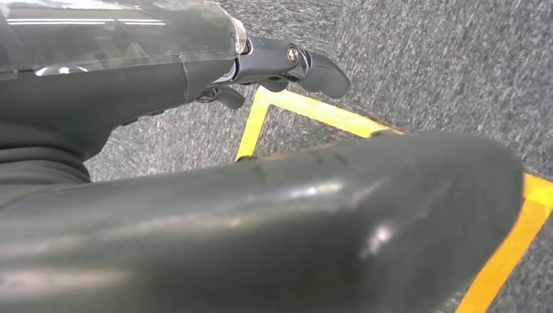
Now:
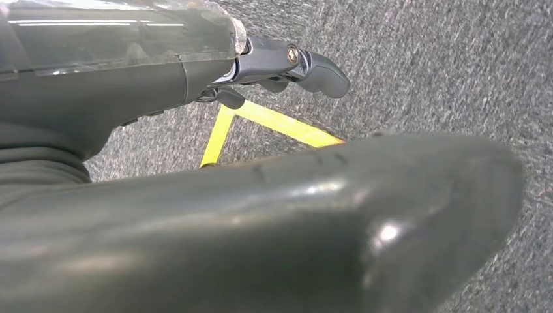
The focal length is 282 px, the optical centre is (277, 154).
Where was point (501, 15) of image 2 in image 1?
out of view
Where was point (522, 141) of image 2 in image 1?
out of view
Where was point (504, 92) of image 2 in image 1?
out of view
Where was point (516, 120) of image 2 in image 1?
out of view
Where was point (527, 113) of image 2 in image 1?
out of view
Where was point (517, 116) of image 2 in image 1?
out of view
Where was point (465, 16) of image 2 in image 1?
out of view
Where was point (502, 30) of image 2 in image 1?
out of view
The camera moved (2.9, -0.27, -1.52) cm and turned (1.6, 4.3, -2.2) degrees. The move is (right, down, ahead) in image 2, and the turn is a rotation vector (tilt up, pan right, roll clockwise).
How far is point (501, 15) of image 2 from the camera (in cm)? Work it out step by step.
Match in image 1: out of view, so can't triangulate
Depth by eye: about 36.2 cm
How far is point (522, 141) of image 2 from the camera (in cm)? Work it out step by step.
Match in image 1: out of view, so can't triangulate
Depth by eye: about 37.7 cm
